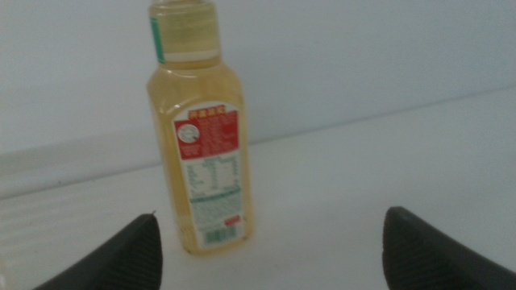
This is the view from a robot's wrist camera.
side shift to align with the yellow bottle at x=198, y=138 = left by 4.1 cm
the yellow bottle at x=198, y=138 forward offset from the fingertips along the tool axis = 11.5 cm
